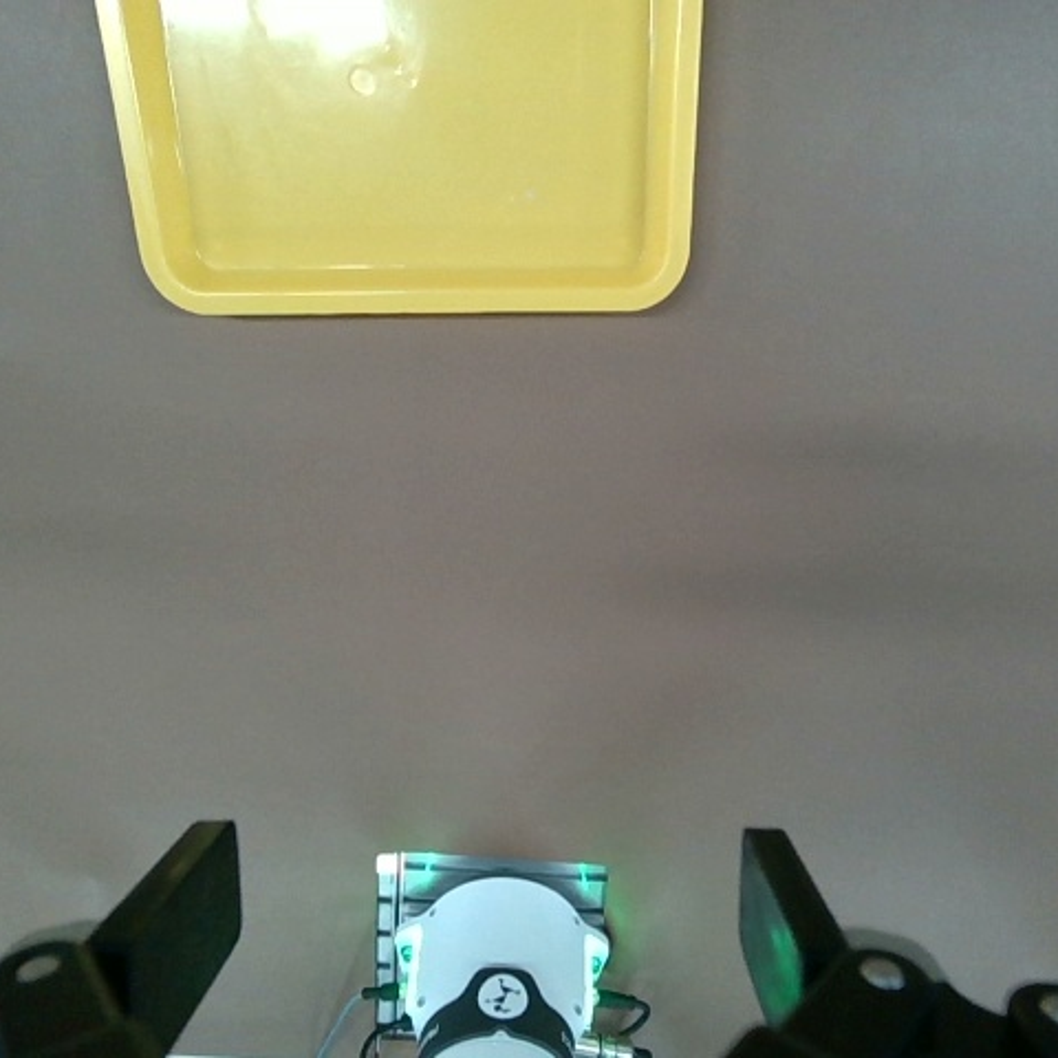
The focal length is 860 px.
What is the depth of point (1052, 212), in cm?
54.0
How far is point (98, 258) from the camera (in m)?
0.543
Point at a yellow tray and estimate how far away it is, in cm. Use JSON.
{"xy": [336, 155], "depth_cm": 52.2}
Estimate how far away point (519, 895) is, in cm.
71.2
